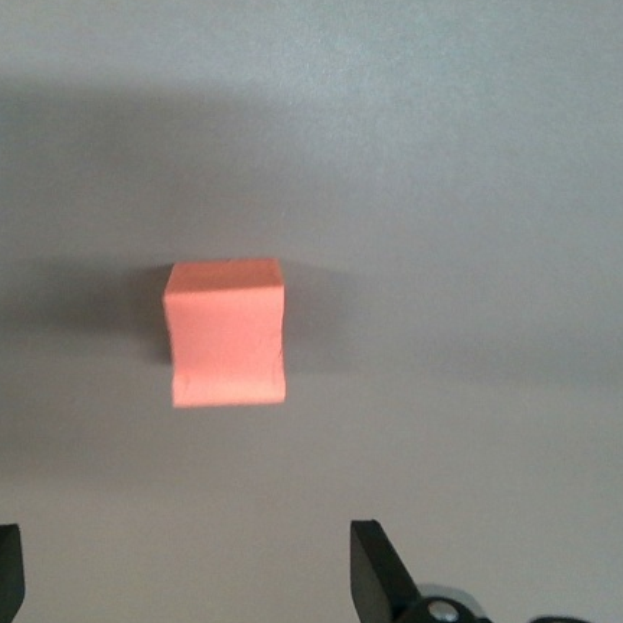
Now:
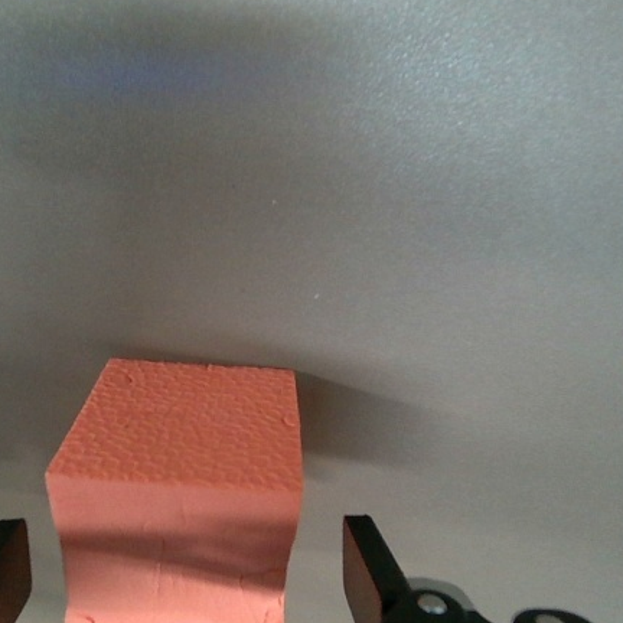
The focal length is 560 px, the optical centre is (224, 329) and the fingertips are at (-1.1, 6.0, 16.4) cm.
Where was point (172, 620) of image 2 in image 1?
[226, 375]
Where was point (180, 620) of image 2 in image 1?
[230, 374]
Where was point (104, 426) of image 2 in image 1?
[183, 282]
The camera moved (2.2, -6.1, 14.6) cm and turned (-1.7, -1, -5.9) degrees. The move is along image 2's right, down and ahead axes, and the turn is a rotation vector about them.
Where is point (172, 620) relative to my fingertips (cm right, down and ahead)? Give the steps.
Same point in image 1: (226, 375)
Lens distortion: small
Without the rotation = (226, 375) rotated by (1.7, 1, 5.9) degrees = (232, 359)
Parallax in y = 359 − 620 = -261 px
Pixels from centre = 359 − 329 = 30 px
Depth = (focal length × move down − pixels from centre × move ahead) / parallax = (560 × (-6.1) − 30 × 14.6) / (-261) = (-3416 − 438) / (-261) = -3854 / (-261) = 14.8 cm
Right of the camera = (x − centre x) × depth / focal length = (172 − 224) × 14.8 / 560 = -1.4 cm
Down from the camera = (y − centre y) × depth / focal length = (620 − 329) × 14.8 / 560 = 7.7 cm
From the fingertips = (right, down, depth) − fingertips = (-1.4, 7.7, 14.8) − (-1.1, 6.0, 16.4) = (-0.3, 1.7, -1.6) cm
Is that point where the fingertips would close? maybe
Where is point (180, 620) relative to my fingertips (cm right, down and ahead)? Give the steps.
Same point in image 1: (230, 374)
Lens distortion: small
Without the rotation = (230, 374) rotated by (1.7, 1, 5.9) degrees = (236, 358)
Parallax in y = 358 − 620 = -262 px
Pixels from centre = 358 − 329 = 29 px
Depth = (focal length × move down − pixels from centre × move ahead) / parallax = (560 × (-6.1) − 29 × 14.6) / (-262) = (-3416 − 423.4) / (-262) = -3839.4 / (-262) = 14.7 cm
Right of the camera = (x − centre x) × depth / focal length = (180 − 224) × 14.7 / 560 = -1.2 cm
Down from the camera = (y − centre y) × depth / focal length = (620 − 329) × 14.7 / 560 = 7.6 cm
From the fingertips = (right, down, depth) − fingertips = (-1.2, 7.6, 14.7) − (-1.1, 6.0, 16.4) = (-0.1, 1.6, -1.7) cm
Is that point where the fingertips would close? maybe
